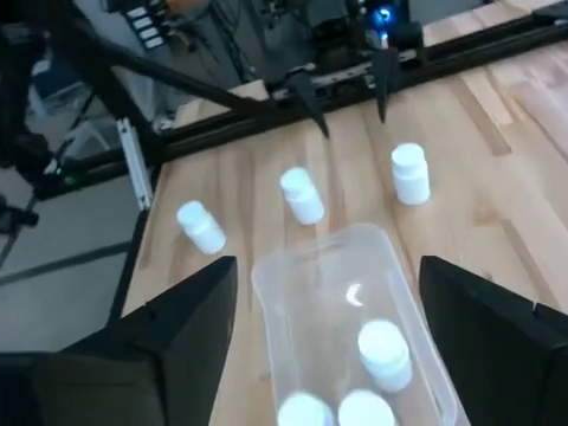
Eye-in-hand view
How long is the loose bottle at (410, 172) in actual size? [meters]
It comes to about 0.077 m.
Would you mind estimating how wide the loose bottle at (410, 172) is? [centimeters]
I'd put it at 4.0 cm.
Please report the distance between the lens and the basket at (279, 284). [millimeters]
Roughly 454 mm.
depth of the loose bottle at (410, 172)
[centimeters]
That's 43.4 cm.
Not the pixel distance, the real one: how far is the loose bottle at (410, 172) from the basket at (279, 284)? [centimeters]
Somewhere around 19.8 cm.
